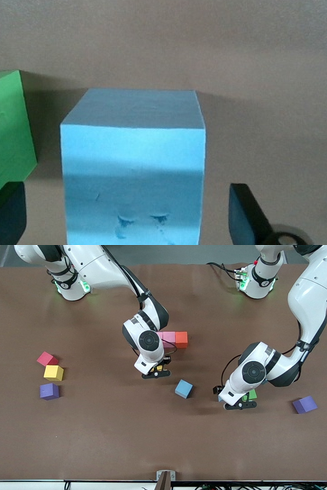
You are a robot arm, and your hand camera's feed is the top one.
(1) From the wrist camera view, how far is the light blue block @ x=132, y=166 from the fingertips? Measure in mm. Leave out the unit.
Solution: 28
